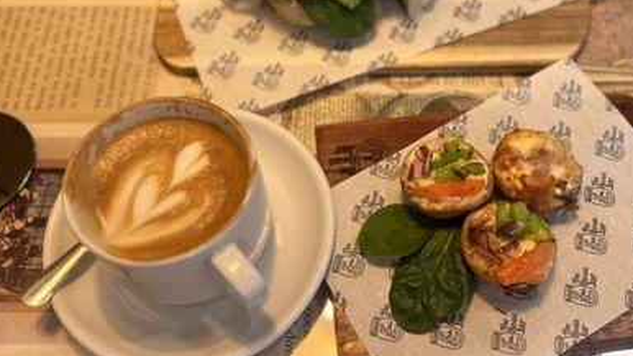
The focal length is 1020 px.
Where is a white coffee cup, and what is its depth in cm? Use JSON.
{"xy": [200, 260], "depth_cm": 46.6}
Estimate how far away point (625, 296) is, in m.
0.538
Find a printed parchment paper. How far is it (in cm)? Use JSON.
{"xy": [323, 59], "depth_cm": 65.6}
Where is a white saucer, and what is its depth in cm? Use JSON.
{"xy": [223, 315], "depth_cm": 52.1}
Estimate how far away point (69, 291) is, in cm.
52.5
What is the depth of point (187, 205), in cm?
48.6
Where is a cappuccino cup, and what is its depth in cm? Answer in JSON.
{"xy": [171, 202], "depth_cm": 48.7}
